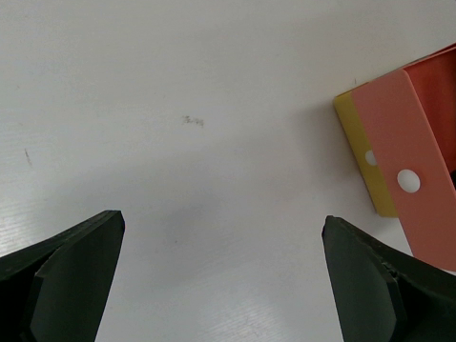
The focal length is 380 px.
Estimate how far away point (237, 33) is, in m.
0.466
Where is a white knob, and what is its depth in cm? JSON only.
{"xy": [408, 180], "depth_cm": 32.7}
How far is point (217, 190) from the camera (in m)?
0.435
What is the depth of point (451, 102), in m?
0.385
